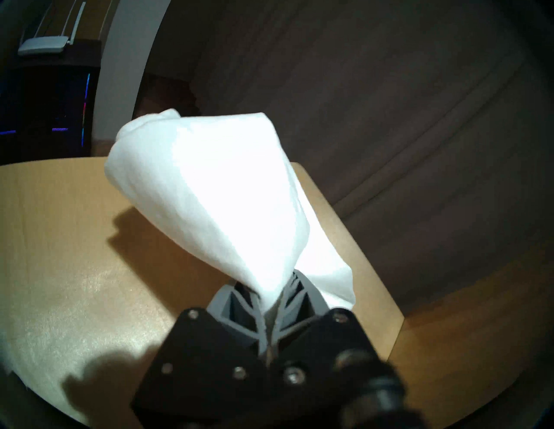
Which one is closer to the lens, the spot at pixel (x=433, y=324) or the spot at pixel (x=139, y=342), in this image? spot at pixel (x=139, y=342)
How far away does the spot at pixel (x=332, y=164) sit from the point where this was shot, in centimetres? 96.2
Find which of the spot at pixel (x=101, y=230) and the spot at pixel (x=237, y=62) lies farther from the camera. spot at pixel (x=237, y=62)
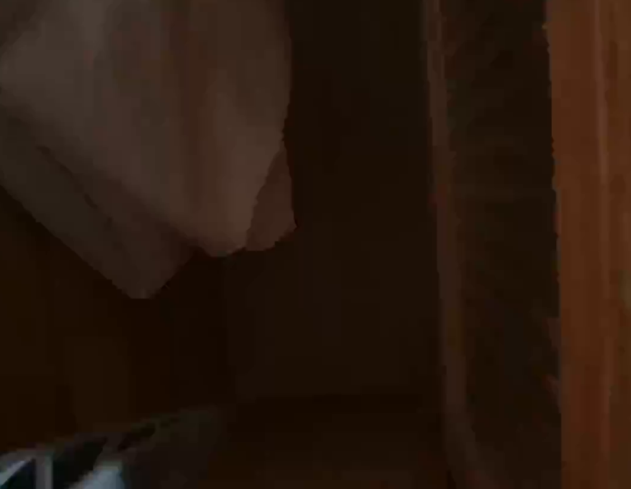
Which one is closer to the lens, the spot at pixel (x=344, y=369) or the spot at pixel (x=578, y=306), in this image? spot at pixel (x=578, y=306)
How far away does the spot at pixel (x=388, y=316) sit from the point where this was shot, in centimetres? 38.3
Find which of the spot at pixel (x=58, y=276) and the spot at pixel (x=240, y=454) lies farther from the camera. spot at pixel (x=240, y=454)
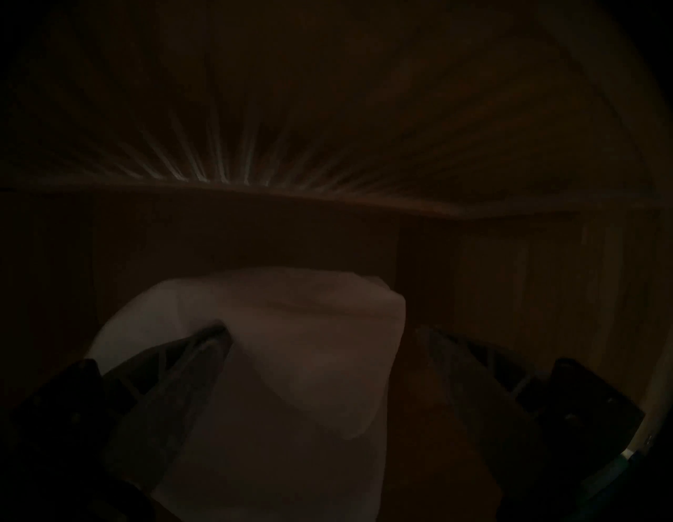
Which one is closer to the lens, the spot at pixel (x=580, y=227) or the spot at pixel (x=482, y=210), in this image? spot at pixel (x=580, y=227)
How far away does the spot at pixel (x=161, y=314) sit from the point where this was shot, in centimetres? 10.4
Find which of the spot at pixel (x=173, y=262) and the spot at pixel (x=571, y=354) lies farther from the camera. spot at pixel (x=173, y=262)
